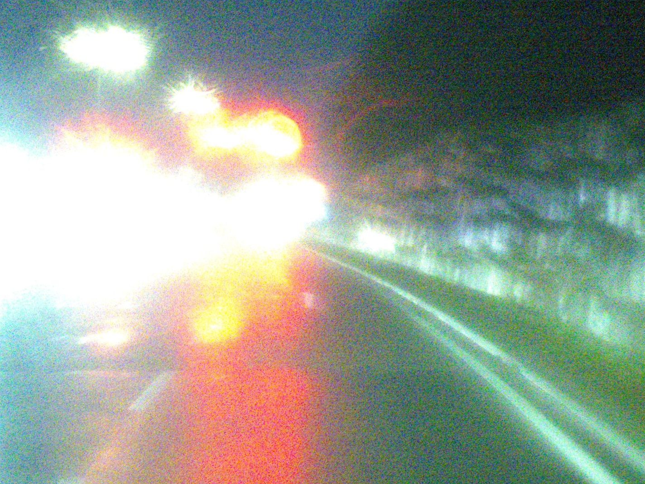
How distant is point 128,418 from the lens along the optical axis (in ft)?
37.0

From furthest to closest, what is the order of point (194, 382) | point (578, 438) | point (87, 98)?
1. point (87, 98)
2. point (194, 382)
3. point (578, 438)

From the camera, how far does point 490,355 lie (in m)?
15.9

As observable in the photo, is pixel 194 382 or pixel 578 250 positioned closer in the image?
pixel 194 382

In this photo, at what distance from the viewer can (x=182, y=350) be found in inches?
664

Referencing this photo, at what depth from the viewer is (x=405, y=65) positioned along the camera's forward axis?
59.8m

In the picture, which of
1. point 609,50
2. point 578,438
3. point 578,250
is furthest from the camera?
point 609,50

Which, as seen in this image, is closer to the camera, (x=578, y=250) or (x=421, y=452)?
(x=421, y=452)

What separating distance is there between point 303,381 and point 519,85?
93.6 feet

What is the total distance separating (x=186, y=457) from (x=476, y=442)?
6.55 ft

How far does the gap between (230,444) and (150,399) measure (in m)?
2.18

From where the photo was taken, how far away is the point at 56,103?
55.8 m

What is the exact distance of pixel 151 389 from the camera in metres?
13.0

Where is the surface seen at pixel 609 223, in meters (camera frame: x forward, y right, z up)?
(17.72, 3.29, 0.21)

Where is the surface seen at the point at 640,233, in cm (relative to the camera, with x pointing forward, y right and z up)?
(1596, 328, 9)

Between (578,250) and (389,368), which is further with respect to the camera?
(578,250)

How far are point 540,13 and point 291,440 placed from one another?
2814 cm

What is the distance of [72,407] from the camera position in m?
12.0

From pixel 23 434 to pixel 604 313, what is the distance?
8.03 metres

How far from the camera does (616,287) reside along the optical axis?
16832mm

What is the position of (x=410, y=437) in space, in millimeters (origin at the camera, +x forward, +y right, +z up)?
(10516, 595, -1317)

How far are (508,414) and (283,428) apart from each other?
1.83 m

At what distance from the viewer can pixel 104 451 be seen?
9950 millimetres
